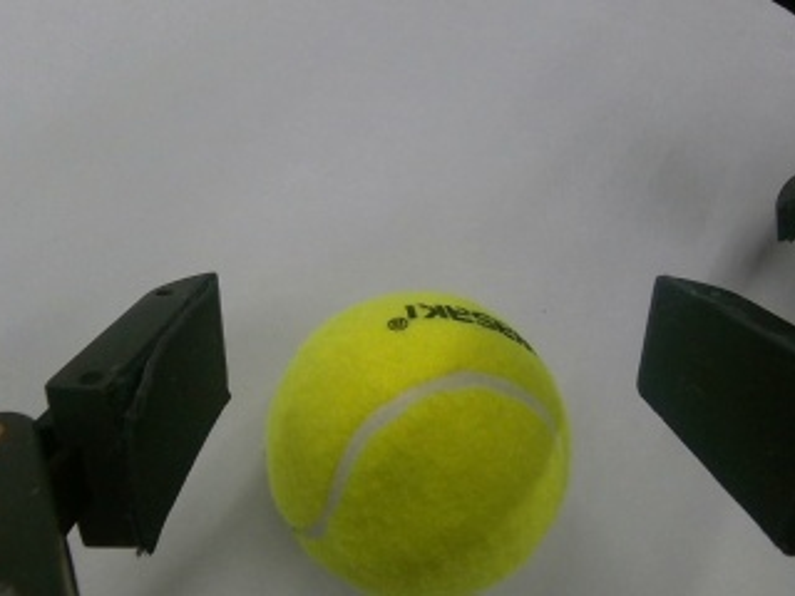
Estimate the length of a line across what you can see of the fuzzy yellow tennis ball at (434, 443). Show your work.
Actual span: about 6.0 cm
Opposite edges: (269, 443), (567, 443)
Span in pixels = 567 - 269 = 298 px
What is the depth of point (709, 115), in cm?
25.1
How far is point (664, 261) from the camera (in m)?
0.209
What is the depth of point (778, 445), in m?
0.075
